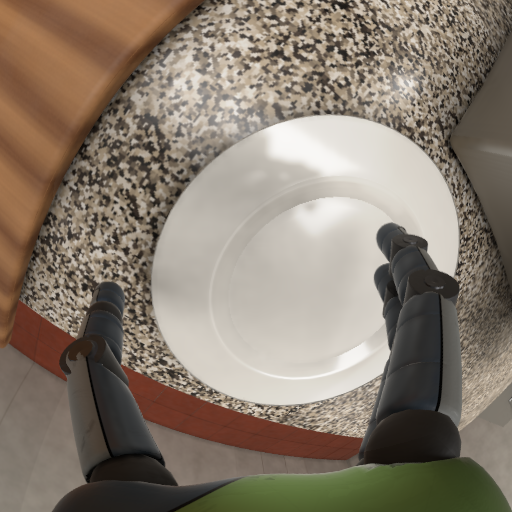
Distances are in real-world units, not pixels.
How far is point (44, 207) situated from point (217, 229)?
13.1 cm

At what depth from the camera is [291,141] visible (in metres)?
0.149

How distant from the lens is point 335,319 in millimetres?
227

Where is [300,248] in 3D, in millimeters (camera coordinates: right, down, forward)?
(33, -6, 193)

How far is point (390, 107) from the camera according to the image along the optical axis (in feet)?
0.523

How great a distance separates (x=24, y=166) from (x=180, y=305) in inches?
6.10

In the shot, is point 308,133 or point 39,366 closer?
point 308,133

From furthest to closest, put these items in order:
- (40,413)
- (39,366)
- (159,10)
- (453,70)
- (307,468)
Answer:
1. (307,468)
2. (39,366)
3. (40,413)
4. (453,70)
5. (159,10)

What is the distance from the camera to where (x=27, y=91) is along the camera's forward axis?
0.101 m

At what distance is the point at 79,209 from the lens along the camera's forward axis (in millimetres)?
164

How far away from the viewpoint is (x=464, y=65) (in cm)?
14.2

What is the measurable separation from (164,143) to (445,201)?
223 millimetres

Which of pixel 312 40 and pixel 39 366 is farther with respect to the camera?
pixel 39 366

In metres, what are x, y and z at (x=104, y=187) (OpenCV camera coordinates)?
(-0.108, -0.049, 0.161)

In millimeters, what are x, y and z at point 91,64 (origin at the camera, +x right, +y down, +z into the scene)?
(-98, -114, 105)

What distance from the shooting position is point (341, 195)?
0.178 m

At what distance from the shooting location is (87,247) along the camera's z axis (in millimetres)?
177

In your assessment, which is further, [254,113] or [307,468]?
[307,468]

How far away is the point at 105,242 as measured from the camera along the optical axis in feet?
0.582

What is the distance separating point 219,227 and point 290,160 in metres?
0.062

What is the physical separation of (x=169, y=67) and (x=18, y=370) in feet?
6.826

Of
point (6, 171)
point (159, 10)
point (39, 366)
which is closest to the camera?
point (159, 10)

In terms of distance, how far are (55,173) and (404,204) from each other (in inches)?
9.92
